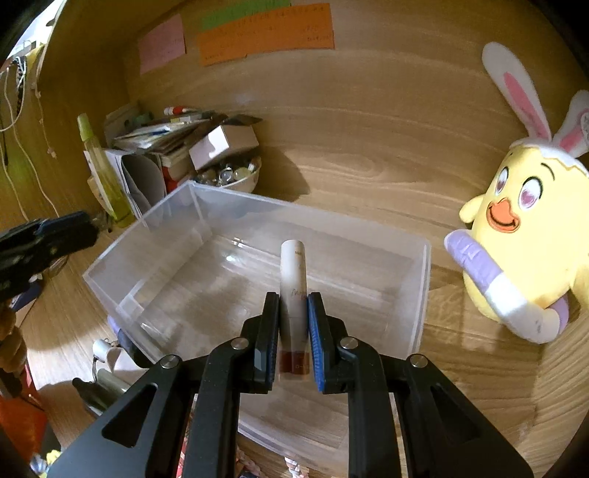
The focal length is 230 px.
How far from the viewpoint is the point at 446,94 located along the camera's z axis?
0.16 m

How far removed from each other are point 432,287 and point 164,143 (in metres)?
0.37

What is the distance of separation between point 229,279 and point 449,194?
285mm

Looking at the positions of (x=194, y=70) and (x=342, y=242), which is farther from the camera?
(x=194, y=70)

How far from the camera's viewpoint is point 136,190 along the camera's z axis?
260mm

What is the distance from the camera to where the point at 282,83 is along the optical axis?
0.24 meters

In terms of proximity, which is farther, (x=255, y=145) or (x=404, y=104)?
(x=255, y=145)

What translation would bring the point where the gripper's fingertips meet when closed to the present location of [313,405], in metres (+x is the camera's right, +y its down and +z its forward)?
(0.016, 0.084, 0.010)

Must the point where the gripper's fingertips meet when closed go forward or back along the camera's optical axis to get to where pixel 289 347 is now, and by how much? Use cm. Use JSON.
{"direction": "back", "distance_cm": 2.9}

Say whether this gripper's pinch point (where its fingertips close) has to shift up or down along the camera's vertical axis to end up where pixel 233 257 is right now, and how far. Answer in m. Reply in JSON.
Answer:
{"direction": "up", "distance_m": 0.022}

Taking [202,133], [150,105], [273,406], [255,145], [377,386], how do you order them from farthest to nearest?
[150,105] → [255,145] → [202,133] → [273,406] → [377,386]

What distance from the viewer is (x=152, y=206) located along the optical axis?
0.29 m

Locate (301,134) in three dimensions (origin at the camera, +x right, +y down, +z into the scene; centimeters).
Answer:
(1.5, -14.7, 27.9)

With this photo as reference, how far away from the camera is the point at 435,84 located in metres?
0.16

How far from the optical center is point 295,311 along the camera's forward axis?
0.11 m

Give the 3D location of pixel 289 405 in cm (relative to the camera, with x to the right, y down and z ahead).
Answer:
(-0.1, 12.1, 14.0)

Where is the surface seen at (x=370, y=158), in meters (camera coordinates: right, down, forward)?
(0.100, -0.108, 0.259)

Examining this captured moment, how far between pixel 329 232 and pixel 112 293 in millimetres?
221

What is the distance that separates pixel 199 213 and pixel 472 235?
0.999ft

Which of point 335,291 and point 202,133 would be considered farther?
point 202,133

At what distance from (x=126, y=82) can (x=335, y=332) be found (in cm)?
60.5

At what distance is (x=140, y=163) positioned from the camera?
24.9cm

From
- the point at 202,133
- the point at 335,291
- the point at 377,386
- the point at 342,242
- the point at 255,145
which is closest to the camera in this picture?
the point at 377,386

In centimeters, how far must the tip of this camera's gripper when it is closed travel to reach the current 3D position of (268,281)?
10.1

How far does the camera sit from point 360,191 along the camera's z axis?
0.30 metres

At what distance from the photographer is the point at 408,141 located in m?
0.22

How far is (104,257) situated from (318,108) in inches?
11.39
